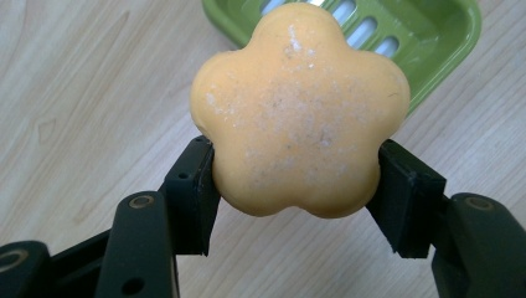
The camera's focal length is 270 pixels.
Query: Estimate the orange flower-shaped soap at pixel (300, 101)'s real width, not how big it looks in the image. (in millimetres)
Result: I'd say 63 millimetres.
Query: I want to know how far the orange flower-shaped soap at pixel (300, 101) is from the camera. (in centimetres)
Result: It's 7.5 centimetres away.
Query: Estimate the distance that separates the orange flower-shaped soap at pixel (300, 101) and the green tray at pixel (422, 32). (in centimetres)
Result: Around 11.5 centimetres, point to point.
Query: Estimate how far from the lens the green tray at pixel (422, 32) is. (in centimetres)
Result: 14.5 centimetres.
